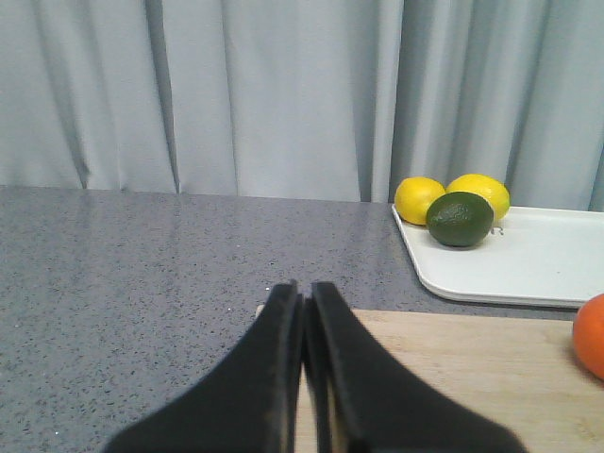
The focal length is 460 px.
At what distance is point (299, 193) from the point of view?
0.711 metres

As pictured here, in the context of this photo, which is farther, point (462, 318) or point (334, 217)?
point (334, 217)

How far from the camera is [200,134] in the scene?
0.664 m

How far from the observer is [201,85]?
2.086 feet

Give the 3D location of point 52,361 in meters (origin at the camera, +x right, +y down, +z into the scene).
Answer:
(-0.179, 0.112, 0.333)

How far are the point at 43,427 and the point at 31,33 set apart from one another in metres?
0.527

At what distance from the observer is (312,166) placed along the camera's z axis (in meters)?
0.695

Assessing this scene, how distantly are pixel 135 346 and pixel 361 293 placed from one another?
208 millimetres

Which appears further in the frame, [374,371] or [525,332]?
[525,332]

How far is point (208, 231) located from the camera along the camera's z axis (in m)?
0.570

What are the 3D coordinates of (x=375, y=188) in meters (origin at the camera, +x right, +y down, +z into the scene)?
(0.112, -0.027, 0.717)

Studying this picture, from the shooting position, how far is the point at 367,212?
0.664m

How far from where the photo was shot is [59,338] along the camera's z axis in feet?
1.179

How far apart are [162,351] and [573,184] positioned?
0.648 meters

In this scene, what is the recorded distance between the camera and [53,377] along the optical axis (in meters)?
0.319

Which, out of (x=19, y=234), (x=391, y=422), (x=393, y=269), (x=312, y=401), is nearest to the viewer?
(x=391, y=422)

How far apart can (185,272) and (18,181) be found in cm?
38.6

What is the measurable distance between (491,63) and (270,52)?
31.7 centimetres

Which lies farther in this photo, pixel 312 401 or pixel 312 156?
pixel 312 156

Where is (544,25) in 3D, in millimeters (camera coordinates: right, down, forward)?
(338, -252, 654)

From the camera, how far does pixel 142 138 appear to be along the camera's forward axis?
66.3cm

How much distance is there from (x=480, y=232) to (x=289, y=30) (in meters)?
0.359

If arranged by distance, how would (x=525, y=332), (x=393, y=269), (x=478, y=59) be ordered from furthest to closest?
(x=478, y=59) → (x=393, y=269) → (x=525, y=332)
